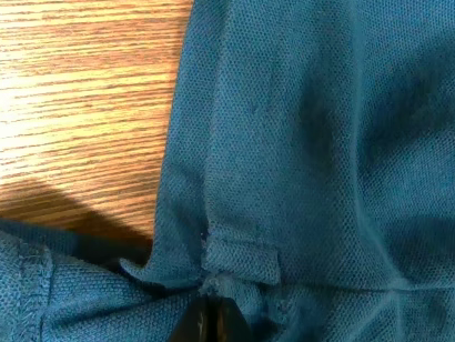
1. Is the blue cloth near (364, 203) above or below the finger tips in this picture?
Above
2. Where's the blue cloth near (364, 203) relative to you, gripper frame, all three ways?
Right: 5.3 cm, then up: 1.2 cm, then forward: 4.0 cm
